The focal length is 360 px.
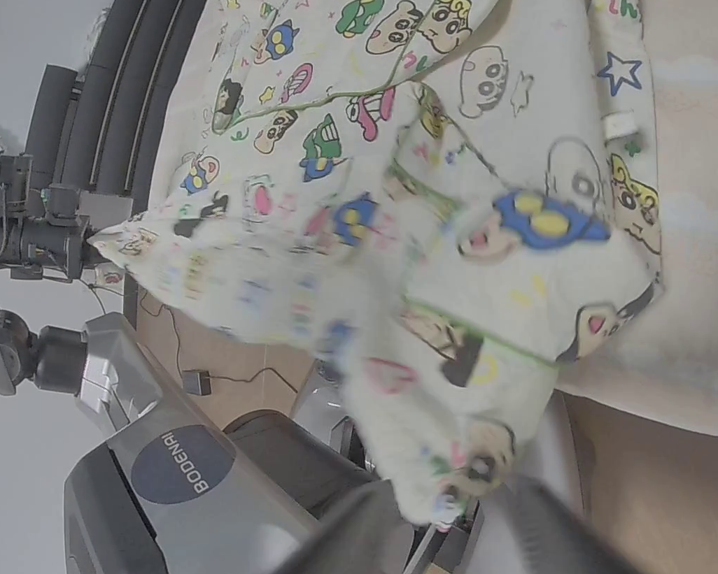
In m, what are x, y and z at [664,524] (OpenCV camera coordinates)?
(0.467, 0.389, 0.372)

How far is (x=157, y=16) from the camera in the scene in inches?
61.91

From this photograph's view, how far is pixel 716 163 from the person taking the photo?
0.11 meters

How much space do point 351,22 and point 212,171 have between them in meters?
0.21

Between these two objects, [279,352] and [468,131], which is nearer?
[468,131]

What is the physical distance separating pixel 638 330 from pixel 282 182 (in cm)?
28.6

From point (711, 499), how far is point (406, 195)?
2.103ft

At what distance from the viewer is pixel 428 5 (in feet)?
0.72

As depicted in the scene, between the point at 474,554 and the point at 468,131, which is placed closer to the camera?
the point at 468,131

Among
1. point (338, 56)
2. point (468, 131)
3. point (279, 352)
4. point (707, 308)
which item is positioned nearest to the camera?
point (707, 308)

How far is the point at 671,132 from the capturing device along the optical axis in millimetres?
121

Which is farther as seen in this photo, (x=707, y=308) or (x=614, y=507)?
(x=614, y=507)

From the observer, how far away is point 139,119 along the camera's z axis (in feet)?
5.53

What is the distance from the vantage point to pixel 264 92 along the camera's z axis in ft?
1.17

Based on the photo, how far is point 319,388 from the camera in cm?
54.5

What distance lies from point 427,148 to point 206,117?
372 mm

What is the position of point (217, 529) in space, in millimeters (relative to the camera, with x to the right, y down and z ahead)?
(-88, 136, 182)

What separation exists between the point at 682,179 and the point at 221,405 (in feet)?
4.84

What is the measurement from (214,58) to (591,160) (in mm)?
559

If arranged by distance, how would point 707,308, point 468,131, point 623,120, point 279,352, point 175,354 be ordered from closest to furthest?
point 707,308, point 623,120, point 468,131, point 279,352, point 175,354

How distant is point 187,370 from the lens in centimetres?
157.4

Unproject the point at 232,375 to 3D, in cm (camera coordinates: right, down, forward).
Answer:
(-45.9, 30.8, 127.5)

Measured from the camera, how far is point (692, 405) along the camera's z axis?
116 mm
